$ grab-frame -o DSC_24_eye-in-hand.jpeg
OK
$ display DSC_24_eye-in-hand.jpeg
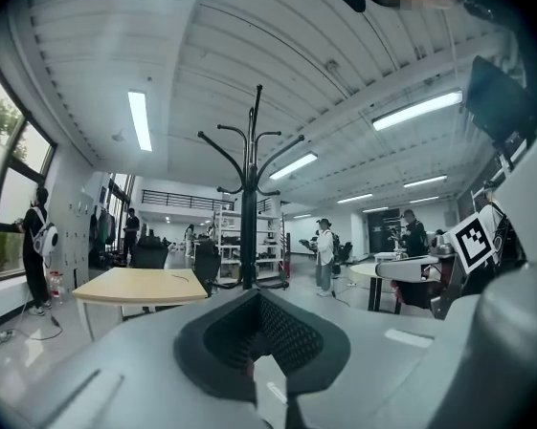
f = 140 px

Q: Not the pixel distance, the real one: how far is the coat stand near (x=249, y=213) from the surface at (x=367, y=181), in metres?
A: 4.73 m.
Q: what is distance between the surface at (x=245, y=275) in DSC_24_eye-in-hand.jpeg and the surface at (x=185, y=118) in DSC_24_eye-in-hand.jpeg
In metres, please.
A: 2.36 m.
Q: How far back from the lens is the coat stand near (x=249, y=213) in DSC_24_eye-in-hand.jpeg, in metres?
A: 0.46 m.
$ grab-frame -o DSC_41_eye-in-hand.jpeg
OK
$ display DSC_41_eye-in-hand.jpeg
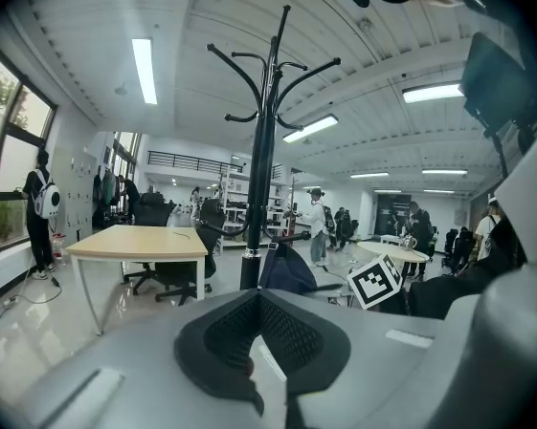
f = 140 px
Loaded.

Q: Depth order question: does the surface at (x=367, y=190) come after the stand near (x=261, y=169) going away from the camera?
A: Yes.
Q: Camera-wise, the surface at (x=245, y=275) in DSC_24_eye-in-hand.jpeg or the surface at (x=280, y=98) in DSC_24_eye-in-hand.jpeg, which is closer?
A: The surface at (x=245, y=275) in DSC_24_eye-in-hand.jpeg.
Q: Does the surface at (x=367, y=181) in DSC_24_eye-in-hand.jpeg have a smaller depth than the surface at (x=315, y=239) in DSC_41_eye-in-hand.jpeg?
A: No.
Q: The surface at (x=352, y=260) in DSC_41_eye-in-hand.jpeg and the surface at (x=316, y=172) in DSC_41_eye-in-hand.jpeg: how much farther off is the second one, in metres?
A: 1.91 m.
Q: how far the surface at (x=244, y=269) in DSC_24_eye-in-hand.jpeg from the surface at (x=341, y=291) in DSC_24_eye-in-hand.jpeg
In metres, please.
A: 3.23 m.
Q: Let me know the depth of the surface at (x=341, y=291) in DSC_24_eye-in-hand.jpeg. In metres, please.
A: 2.75 m.
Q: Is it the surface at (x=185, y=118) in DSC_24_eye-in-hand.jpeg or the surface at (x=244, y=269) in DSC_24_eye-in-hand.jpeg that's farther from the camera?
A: The surface at (x=185, y=118) in DSC_24_eye-in-hand.jpeg.
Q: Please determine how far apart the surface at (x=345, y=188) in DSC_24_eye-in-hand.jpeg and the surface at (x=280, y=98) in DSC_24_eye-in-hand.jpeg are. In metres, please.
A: 3.99 m.
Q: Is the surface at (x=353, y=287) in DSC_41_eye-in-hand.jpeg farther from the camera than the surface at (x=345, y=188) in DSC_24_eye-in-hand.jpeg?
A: No.
